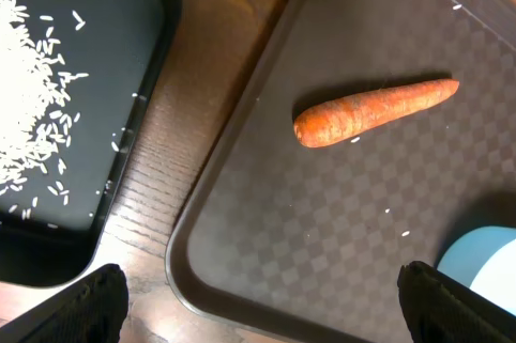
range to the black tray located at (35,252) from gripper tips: 18.2 centimeters
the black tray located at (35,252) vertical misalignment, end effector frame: 7.3 centimeters down
